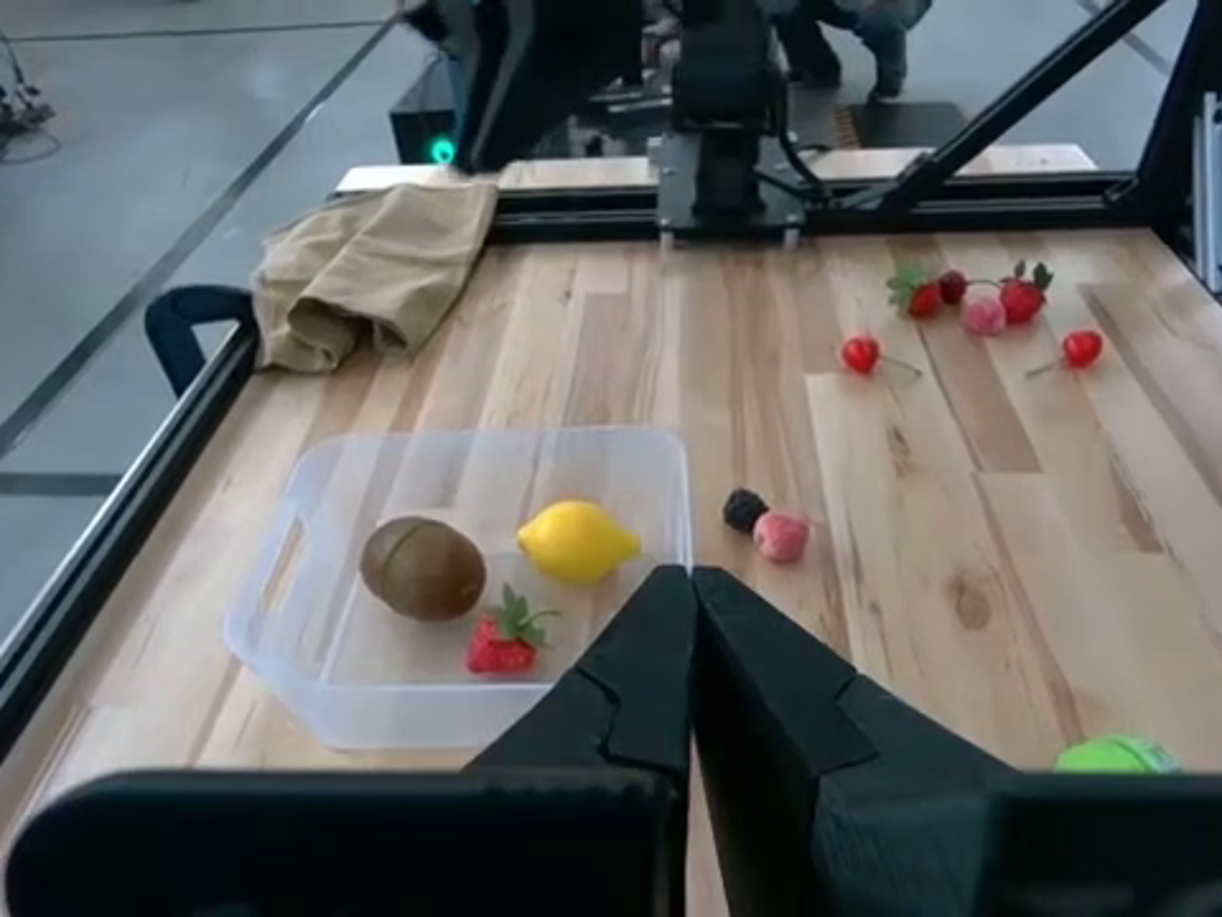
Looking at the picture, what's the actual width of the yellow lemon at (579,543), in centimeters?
4.7 centimeters
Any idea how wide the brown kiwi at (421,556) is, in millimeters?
63 millimeters
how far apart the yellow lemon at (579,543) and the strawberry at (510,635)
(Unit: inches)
2.3 inches
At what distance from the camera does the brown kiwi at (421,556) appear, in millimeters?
406 millimeters
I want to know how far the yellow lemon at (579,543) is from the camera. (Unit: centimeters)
42.4 centimeters
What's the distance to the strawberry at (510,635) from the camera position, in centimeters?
41.8 centimeters
